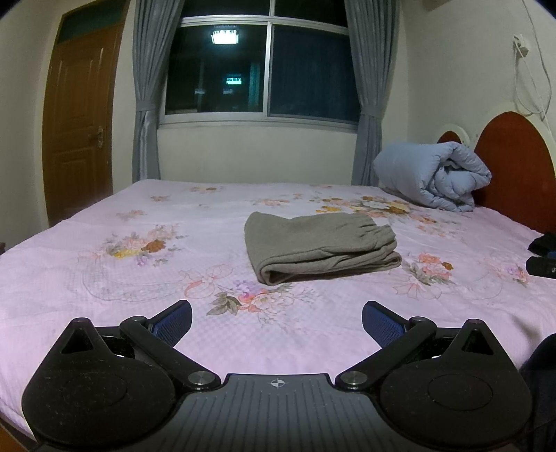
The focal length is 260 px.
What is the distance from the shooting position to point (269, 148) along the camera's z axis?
1.876 m

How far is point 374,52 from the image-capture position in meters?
1.547

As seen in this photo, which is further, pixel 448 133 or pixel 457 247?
pixel 448 133

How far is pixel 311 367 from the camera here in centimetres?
25.6

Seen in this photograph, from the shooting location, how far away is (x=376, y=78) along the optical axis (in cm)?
164.1

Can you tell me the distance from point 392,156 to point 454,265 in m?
0.958

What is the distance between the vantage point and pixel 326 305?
37.0cm

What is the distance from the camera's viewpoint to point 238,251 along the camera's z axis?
558 millimetres

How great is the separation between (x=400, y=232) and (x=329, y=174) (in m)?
1.385

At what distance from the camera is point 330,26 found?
1.556 metres

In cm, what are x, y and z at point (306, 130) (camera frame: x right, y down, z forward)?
(23.6, -87.6, 187.2)

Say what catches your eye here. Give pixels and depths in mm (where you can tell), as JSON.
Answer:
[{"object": "pink floral bed sheet", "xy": [138, 278], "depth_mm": 426}, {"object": "wooden door", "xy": [80, 121], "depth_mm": 1511}, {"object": "rolled blue quilt", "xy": [434, 177], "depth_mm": 1010}, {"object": "red headboard", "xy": [514, 173]}]

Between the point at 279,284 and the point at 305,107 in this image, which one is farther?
the point at 305,107

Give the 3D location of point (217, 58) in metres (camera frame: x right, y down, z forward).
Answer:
(-0.465, -1.461, 1.620)

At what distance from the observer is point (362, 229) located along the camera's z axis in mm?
544

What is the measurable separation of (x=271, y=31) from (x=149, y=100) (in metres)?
1.112

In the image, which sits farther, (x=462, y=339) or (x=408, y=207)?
(x=408, y=207)

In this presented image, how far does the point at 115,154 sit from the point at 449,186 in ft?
7.400
